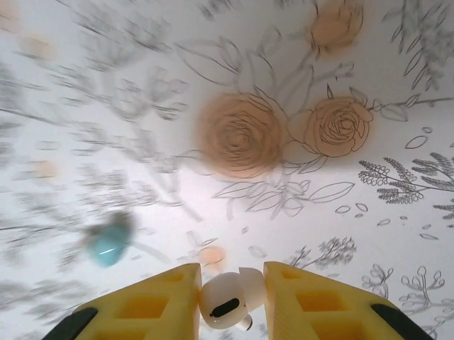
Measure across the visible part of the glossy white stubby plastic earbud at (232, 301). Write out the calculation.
Actual size: about 1.5 cm
Edge pixels: (232, 325), (233, 272)
Size in the image = sqrt((233 - 232)^2 + (325 - 272)^2) = 53 px
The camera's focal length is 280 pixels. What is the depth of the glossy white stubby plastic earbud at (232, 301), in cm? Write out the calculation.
Distance from the camera = focal length * actual size / size in the image = 280 * 1.5 / 53 = 7.9 cm
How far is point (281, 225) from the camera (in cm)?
13.6
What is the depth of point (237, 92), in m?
0.113
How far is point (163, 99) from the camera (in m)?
0.116
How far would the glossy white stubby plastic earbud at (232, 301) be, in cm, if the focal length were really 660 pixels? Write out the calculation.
Distance from the camera = focal length * actual size / size in the image = 660 * 1.5 / 53 = 18.7 cm
